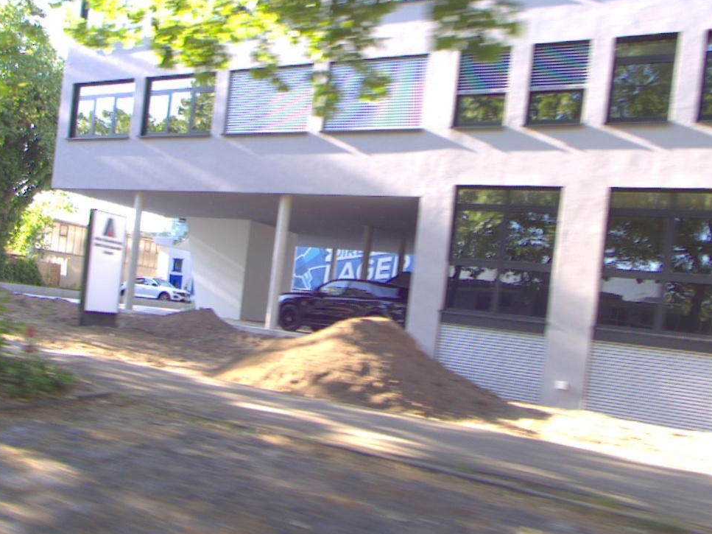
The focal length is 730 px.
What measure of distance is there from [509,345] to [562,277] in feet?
6.31

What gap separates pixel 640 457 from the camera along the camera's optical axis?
8541mm

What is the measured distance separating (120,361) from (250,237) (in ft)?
56.2

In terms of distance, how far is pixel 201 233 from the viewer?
29.1 m

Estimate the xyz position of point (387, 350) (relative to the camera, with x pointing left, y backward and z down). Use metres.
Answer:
(-0.47, -11.13, 1.23)

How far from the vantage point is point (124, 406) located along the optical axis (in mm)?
7649

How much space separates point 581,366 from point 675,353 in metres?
1.91

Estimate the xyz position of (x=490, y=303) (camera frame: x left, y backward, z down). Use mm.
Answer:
(-3237, -17955, 887)

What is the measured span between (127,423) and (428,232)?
12.6 meters

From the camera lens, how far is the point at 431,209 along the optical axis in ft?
61.2

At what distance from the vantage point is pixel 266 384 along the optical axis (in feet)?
34.0

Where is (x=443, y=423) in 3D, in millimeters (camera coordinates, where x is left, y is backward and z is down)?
(-1050, -8765, 1818)

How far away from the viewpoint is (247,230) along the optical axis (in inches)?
1106

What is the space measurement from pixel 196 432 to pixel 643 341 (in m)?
12.1

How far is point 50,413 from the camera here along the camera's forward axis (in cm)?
691

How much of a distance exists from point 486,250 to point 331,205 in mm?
4983

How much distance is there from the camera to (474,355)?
1787 centimetres

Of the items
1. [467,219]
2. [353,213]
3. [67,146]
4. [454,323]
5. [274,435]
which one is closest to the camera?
[274,435]

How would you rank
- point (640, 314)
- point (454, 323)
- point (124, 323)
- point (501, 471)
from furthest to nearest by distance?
1. point (124, 323)
2. point (454, 323)
3. point (640, 314)
4. point (501, 471)

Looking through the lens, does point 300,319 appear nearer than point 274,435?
No

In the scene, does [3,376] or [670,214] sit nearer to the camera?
[3,376]

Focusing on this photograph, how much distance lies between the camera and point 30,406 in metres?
6.94

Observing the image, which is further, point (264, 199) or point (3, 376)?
point (264, 199)
